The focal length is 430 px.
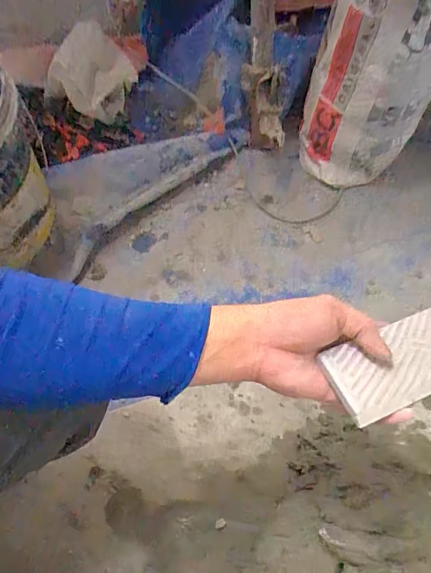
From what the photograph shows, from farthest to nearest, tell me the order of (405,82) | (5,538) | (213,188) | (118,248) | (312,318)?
1. (213,188)
2. (118,248)
3. (405,82)
4. (5,538)
5. (312,318)

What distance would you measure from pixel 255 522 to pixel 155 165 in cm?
66.8

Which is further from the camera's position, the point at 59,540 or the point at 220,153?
the point at 220,153

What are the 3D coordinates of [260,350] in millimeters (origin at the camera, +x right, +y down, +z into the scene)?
(35, 50, 341)

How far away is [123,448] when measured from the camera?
0.638 metres

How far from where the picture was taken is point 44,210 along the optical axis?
730 mm

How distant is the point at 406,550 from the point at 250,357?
37.8 cm

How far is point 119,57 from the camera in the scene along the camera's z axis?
929mm

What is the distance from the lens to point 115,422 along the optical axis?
0.655 m

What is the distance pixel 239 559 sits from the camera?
544 millimetres

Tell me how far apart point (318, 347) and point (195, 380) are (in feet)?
0.346

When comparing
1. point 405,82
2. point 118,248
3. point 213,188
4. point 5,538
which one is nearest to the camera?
point 5,538

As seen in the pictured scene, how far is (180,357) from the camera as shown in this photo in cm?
35.1

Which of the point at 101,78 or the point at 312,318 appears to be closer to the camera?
the point at 312,318

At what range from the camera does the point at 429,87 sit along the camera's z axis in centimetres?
72.0

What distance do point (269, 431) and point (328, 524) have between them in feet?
0.487

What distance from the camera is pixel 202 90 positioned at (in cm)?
94.1

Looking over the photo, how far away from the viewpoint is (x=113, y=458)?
629mm

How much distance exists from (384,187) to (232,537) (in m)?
0.753

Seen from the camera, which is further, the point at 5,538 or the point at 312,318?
the point at 5,538

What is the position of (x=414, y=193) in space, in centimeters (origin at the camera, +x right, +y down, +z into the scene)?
(42.7, -20.1, 93.5)

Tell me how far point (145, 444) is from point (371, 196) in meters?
0.697

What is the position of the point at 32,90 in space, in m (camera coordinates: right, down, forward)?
(-0.415, -0.445, 0.987)
